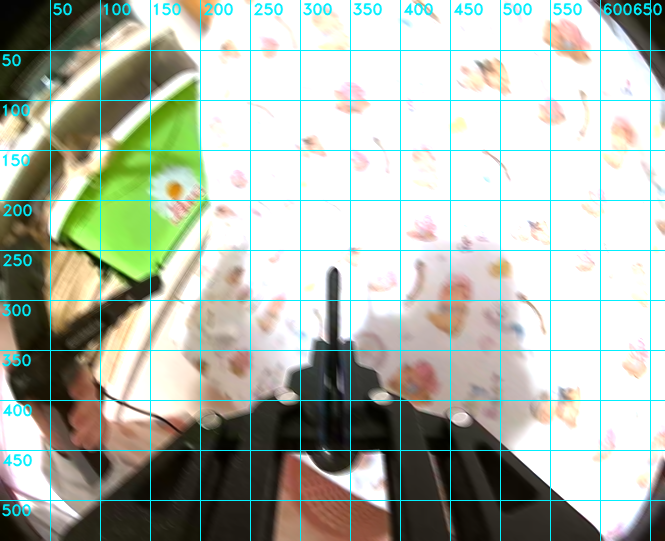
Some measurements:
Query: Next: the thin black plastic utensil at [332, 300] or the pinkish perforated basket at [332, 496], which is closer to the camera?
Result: thin black plastic utensil
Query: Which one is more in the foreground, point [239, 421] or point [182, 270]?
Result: point [239, 421]
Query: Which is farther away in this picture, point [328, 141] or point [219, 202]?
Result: point [219, 202]
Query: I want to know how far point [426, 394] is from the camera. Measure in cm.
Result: 14.0
